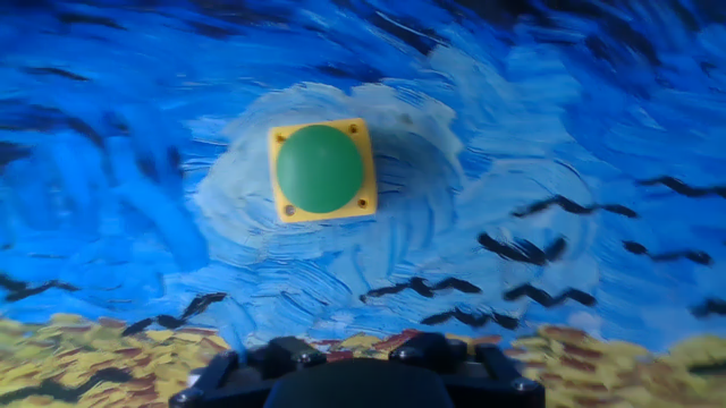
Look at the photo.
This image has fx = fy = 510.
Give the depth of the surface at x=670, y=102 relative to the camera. 0.402 m.
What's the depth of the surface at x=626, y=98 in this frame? 0.403 m.
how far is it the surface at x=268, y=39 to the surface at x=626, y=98 0.287 m.
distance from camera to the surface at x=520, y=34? 0.407 m.
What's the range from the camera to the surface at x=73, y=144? 0.418 m.
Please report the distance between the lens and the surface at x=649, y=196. 0.401 m.
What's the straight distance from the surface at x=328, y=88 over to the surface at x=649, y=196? 0.266 m.
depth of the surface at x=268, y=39 0.413 m.
